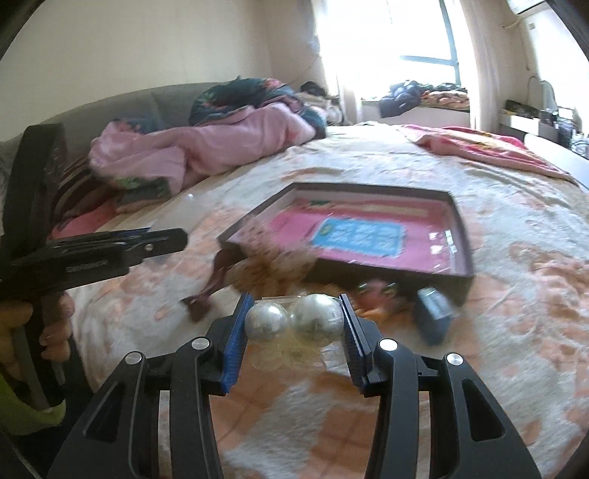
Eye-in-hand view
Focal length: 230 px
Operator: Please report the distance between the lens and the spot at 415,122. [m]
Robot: 2.220 m
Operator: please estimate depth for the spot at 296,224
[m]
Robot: 0.377 m
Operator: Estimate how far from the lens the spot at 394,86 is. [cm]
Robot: 223.0 cm
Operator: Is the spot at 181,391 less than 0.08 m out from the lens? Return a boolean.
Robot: True
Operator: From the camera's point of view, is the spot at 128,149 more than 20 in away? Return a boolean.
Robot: True
